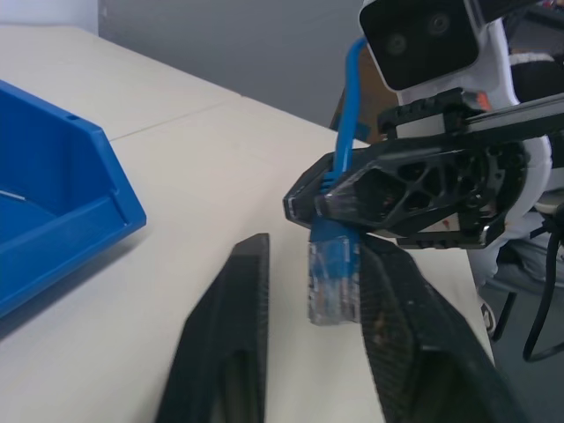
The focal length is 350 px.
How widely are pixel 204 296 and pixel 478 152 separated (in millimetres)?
101

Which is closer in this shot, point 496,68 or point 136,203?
point 496,68

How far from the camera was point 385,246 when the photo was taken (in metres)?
0.08

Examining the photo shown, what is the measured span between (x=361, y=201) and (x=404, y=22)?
0.261 feet

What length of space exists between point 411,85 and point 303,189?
0.264 ft

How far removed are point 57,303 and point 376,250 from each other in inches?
7.40

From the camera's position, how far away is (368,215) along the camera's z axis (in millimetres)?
98

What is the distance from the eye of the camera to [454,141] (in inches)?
4.57

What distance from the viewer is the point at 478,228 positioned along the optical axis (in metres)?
0.14

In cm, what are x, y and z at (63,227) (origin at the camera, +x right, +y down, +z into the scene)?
(-11.4, 0.8, 18.0)

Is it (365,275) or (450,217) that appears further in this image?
(450,217)

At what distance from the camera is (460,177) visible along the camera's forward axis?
0.12 metres

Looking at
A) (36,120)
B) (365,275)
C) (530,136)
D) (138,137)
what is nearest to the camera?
(365,275)

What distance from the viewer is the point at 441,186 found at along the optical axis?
0.369 ft

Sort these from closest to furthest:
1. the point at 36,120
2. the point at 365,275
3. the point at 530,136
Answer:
the point at 365,275 < the point at 530,136 < the point at 36,120

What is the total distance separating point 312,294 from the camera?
0.09 meters

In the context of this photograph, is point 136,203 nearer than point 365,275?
No

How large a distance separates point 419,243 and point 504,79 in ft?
0.24

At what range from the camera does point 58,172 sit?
0.22 meters

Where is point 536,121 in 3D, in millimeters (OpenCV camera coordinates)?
(78, -28, 106)

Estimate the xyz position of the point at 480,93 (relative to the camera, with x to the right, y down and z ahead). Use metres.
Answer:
(0.076, -0.046, 0.132)

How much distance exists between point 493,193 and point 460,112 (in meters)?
0.03

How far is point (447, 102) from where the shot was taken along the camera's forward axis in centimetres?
12.2
